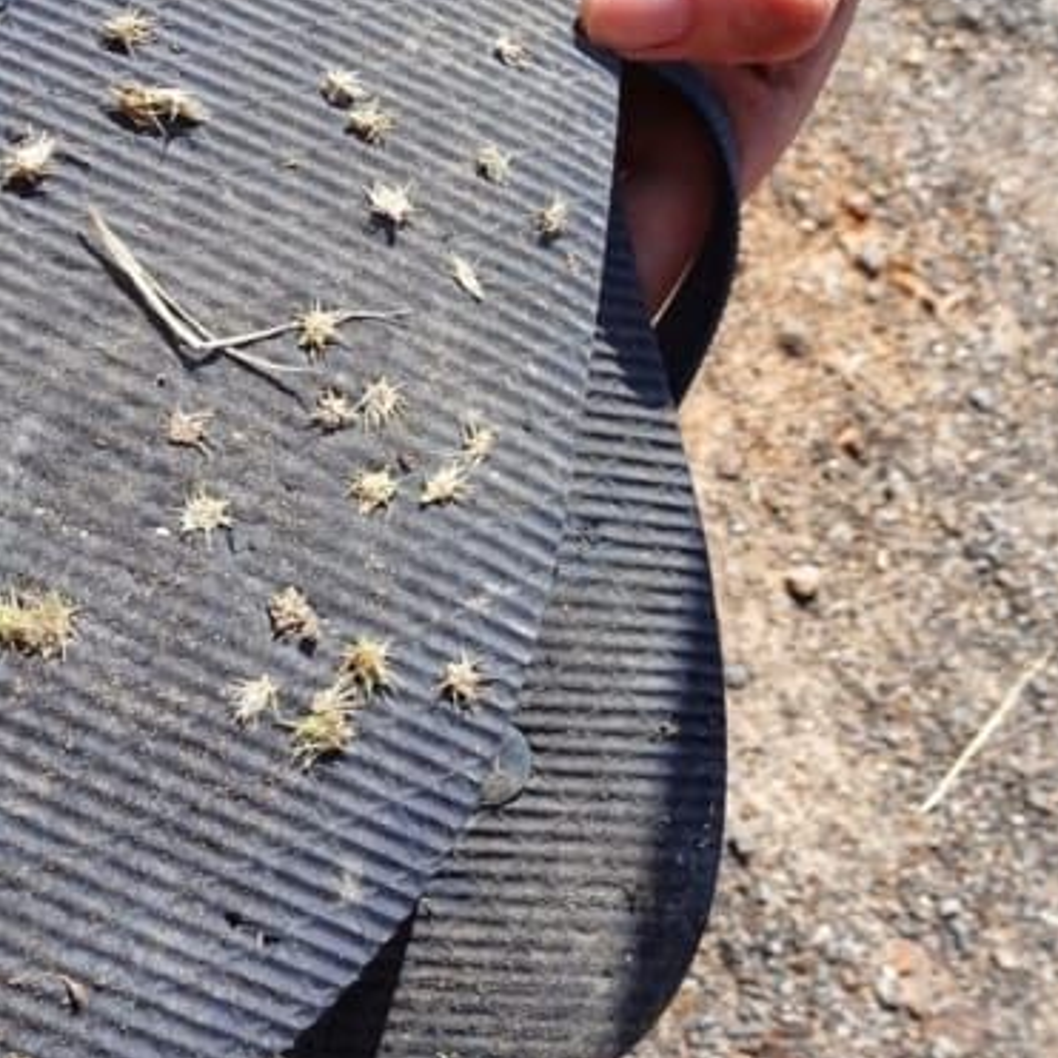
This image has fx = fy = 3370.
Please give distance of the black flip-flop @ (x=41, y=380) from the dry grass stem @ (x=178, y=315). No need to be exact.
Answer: 2 cm
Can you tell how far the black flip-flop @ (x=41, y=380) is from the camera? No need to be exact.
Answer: 50 cm
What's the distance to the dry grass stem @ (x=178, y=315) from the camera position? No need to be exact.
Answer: 51 cm
